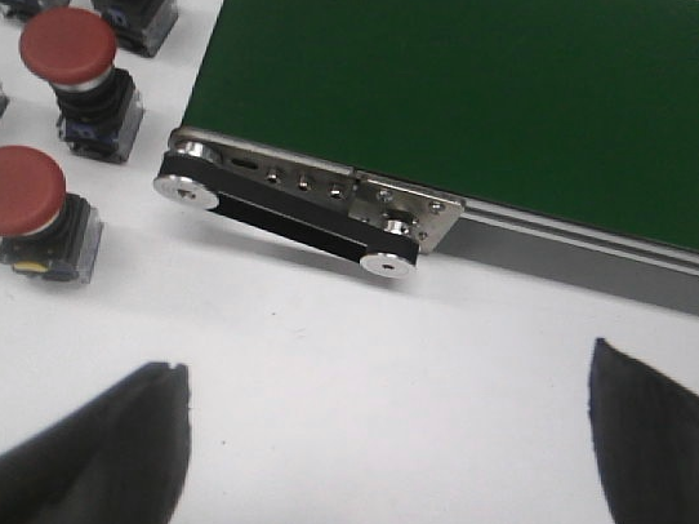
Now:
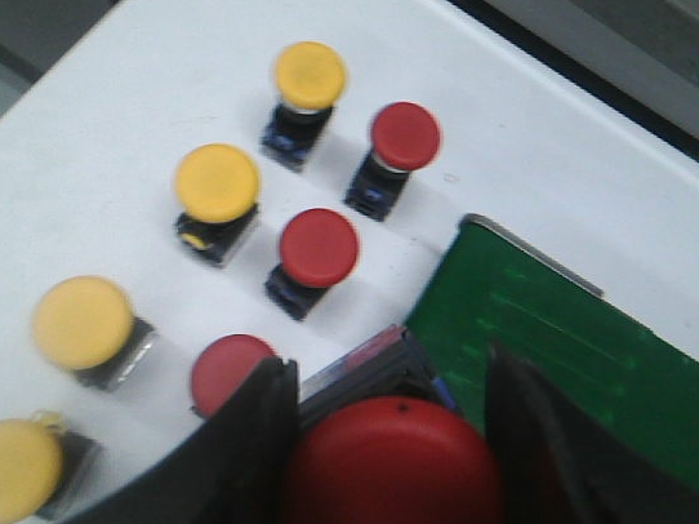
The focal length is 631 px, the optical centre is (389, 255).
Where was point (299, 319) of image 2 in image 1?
[145, 49]
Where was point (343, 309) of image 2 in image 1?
[190, 37]
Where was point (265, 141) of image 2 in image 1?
out of view
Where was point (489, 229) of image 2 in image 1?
out of view
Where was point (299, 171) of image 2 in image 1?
out of view
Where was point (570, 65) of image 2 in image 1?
out of view
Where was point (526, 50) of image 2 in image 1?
out of view
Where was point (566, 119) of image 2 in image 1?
out of view
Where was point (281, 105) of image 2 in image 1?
out of view
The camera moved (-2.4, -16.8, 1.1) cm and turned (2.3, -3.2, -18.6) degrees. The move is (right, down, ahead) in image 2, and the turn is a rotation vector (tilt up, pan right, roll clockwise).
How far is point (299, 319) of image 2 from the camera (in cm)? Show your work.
Match in image 1: (145, 49)
Lens distortion: small
Corrected for the turn = (145, 49) rotated by (-2.3, 3.2, 18.6) degrees = (259, 20)
Disparity in y = 20 - 319 = -299 px
Pixels from centre = 20 - 255 = -235 px
Depth = (focal length * move down - pixels from centre * move ahead) / disparity = (631 * (-16.8) - (-235) * 1.1) / (-299) = (-10600.8 - (-258.5)) / (-299) = -10342.3 / (-299) = 34.6 cm
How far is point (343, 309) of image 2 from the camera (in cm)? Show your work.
Match in image 1: (190, 37)
Lens distortion: small
Corrected for the turn = (190, 37) rotated by (-2.3, 3.2, 18.6) degrees = (303, 22)
Disparity in y = 22 - 309 = -287 px
Pixels from centre = 22 - 255 = -233 px
Depth = (focal length * move down - pixels from centre * move ahead) / disparity = (631 * (-16.8) - (-233) * 1.1) / (-287) = (-10600.8 - (-256.3)) / (-287) = -10344.5 / (-287) = 36.0 cm
